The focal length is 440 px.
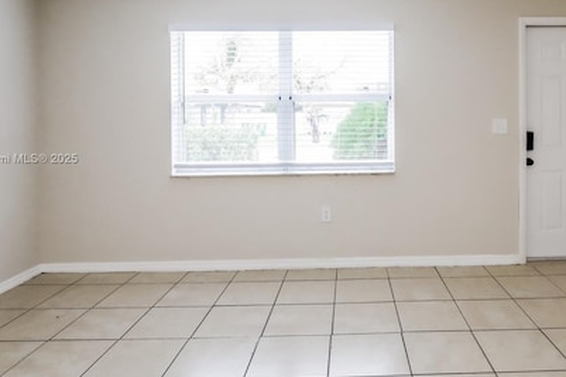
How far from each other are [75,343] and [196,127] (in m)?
1.80

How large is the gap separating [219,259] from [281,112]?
1338 millimetres

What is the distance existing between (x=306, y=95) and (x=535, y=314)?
233 cm

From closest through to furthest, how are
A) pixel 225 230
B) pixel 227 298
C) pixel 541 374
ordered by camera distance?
pixel 541 374 → pixel 227 298 → pixel 225 230

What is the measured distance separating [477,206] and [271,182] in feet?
5.76

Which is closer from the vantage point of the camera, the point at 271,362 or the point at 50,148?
the point at 271,362

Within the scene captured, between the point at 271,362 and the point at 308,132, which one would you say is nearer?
the point at 271,362

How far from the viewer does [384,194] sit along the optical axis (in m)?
3.60

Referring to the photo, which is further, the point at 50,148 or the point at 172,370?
the point at 50,148

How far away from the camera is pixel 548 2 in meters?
3.27

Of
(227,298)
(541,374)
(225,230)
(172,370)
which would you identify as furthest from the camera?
(225,230)

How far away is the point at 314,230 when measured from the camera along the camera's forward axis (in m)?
3.71

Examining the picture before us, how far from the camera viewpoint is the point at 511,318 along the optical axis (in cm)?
256

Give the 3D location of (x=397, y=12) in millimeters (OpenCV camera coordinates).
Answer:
(947, -1463, 3424)

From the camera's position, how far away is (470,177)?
349 cm

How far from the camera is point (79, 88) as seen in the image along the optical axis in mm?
3826

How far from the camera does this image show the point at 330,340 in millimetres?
2478

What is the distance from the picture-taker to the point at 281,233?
375cm

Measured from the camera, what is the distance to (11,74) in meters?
3.61

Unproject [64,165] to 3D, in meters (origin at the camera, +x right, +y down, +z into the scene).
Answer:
(-1.77, -0.20, 3.91)

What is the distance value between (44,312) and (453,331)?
2625mm

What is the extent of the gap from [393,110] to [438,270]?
1372mm

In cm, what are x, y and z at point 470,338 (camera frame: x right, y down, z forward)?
(105, 84, 236)
